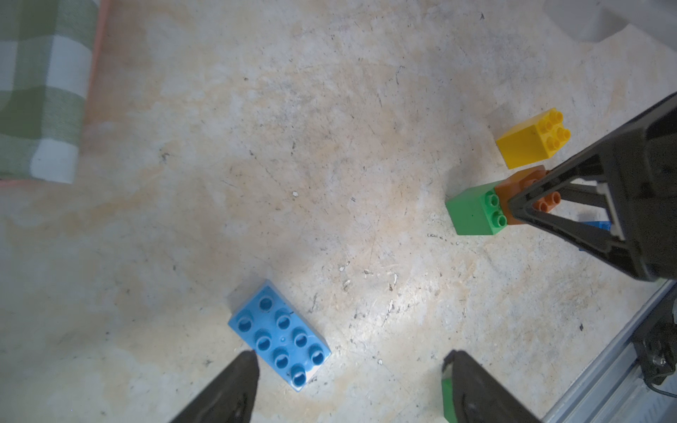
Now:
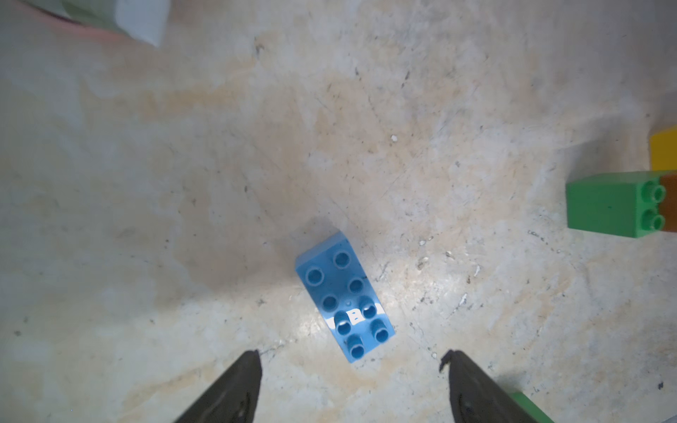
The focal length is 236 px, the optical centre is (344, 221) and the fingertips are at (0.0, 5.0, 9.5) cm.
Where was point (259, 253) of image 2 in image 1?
[197, 319]
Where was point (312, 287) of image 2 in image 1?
[245, 335]
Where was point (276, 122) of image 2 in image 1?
[191, 207]
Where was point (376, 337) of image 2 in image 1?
[313, 361]
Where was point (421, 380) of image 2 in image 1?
[375, 388]
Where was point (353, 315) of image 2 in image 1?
[290, 348]
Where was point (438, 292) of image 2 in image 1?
[367, 305]
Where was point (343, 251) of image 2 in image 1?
[266, 296]
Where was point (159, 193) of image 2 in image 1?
[94, 293]
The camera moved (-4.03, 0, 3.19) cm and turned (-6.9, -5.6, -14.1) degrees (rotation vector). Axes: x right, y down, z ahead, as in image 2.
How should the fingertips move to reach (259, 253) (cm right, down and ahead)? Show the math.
Match in image 1: (197, 319)
Lens distortion: small
With the camera's turn undone = (197, 319) rotated by (6.9, 5.6, 14.1) degrees = (217, 251)
Parallax in x = 217 − 259 = -42 px
Pixels from centre = 217 − 344 = -127 px
Depth = (focal length × move right − pixels from centre × move ahead) / parallax = (236 × (-4.03) − (-127) × 3.19) / (-42) = (-951.08 − (-405.13)) / (-42) = -545.95 / (-42) = 13.0 cm
Right of the camera ≈ -4.7 cm
Down from the camera ≈ 1.6 cm
Offset = (right, down, depth) − fingertips = (-4.7, 1.6, 13.0) − (0.0, 5.0, 9.5) = (-4.7, -3.4, 3.5) cm
Between the fingers? no
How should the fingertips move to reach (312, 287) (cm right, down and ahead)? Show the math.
Match in image 1: (245, 335)
Lens distortion: small
With the camera's turn undone = (245, 335) rotated by (6.9, 5.6, 14.1) degrees = (255, 276)
Parallax in x = 255 − 312 = -57 px
Pixels from centre = 255 − 344 = -89 px
Depth = (focal length × move right − pixels from centre × move ahead) / parallax = (236 × (-4.03) − (-89) × 3.19) / (-57) = (-951.08 − (-283.91)) / (-57) = -667.17 / (-57) = 11.7 cm
Right of the camera ≈ -1.6 cm
Down from the camera ≈ 3.1 cm
Offset = (right, down, depth) − fingertips = (-1.6, 3.1, 11.7) − (0.0, 5.0, 9.5) = (-1.6, -1.9, 2.2) cm
Between the fingers? no
